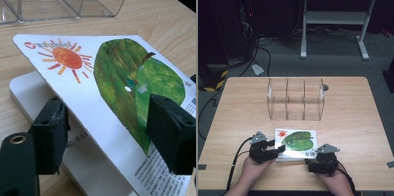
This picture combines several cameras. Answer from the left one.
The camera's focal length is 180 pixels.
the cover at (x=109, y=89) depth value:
11cm
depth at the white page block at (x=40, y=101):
14cm
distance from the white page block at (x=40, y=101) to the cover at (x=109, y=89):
6cm
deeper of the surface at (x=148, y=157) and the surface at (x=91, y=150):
the surface at (x=91, y=150)
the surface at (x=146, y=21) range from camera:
32cm
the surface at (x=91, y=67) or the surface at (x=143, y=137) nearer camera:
the surface at (x=143, y=137)
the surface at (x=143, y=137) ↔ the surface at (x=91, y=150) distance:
3cm
